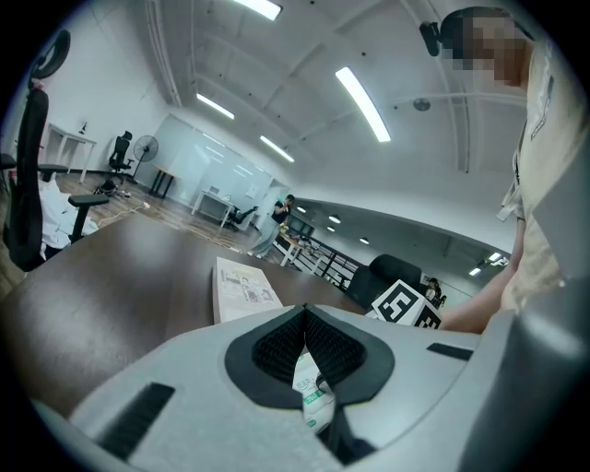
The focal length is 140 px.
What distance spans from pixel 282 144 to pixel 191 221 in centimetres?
388.6

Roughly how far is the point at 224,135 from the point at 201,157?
3.304 ft

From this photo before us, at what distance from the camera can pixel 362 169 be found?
325.5cm

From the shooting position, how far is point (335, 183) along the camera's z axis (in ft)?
12.783

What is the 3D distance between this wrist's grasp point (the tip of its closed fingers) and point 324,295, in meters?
0.669

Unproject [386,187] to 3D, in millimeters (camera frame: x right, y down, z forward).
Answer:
(1876, -1045, 2648)

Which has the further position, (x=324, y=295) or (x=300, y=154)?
(x=300, y=154)

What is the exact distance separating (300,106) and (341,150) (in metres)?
1.658

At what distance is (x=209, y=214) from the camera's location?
13.529ft

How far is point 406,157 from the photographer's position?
7.909 ft

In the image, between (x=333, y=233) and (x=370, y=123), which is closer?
(x=370, y=123)

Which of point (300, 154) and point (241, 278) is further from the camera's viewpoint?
point (300, 154)

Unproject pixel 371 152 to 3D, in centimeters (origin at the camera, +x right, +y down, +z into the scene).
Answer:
(184.2, -213.2, 302.8)

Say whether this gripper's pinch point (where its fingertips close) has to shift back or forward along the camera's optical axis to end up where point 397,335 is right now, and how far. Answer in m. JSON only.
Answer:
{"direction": "back", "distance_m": 0.056}

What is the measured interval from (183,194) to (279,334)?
5.181 m

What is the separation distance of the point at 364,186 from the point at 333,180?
46.08 inches

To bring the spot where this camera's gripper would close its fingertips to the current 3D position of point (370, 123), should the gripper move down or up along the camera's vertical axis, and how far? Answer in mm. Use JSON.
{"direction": "up", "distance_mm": 1632}

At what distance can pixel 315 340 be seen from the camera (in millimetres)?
86

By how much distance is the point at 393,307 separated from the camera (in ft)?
0.522

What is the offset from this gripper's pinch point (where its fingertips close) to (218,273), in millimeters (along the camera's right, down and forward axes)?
(-223, 46, 226)

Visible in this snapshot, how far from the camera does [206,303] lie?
260 millimetres

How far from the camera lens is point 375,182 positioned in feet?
9.463

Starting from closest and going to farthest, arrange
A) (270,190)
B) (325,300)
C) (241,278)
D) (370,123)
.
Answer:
(241,278) → (325,300) → (370,123) → (270,190)

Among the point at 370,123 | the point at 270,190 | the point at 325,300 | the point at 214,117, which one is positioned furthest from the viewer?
the point at 270,190

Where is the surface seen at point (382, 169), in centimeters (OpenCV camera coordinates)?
(193.6, -157.3, 282.9)

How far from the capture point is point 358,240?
4.792m

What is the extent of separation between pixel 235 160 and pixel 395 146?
4555 millimetres
